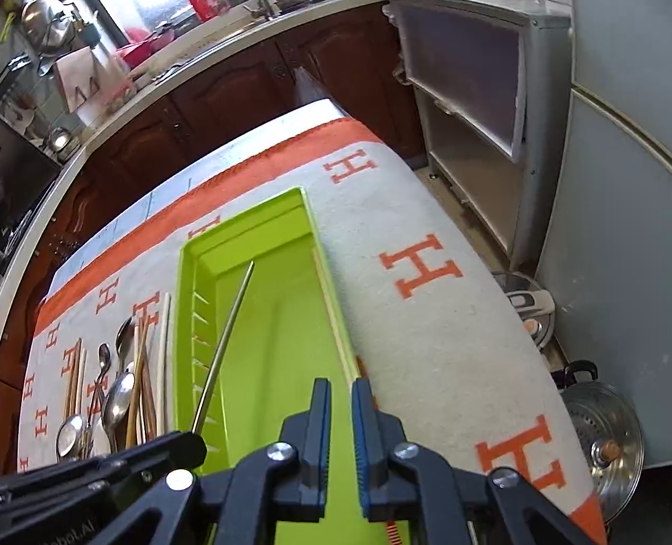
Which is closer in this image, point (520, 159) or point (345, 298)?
point (345, 298)

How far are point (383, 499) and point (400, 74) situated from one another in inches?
46.53

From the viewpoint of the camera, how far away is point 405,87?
0.999 metres

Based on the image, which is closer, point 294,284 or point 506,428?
point 506,428

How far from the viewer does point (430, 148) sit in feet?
3.641

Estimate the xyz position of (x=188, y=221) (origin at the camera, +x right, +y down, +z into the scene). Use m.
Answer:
(-0.182, -0.066, 0.372)

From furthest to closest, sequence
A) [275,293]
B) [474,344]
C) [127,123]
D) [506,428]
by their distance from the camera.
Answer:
[127,123], [275,293], [474,344], [506,428]

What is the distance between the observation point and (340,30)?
2.664ft

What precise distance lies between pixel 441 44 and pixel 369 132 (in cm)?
52.5

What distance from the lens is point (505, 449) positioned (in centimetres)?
14.0

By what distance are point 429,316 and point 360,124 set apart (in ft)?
0.953

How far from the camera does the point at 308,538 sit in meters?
0.140

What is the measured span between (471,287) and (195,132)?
103.5 centimetres

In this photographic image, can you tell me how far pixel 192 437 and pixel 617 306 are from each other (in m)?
0.620

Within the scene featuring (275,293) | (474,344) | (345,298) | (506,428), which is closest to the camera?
(506,428)

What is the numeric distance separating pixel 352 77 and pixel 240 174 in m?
0.779

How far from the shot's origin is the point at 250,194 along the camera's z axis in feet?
1.167

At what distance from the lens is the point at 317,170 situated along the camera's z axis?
0.340m

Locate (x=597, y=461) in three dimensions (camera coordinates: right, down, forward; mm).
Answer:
(463, 317, 355)

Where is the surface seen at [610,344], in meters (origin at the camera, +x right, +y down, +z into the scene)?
(0.521, 0.122, 0.440)

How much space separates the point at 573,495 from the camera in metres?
0.108

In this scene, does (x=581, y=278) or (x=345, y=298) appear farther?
(x=581, y=278)

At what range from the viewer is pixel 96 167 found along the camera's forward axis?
33.88 inches
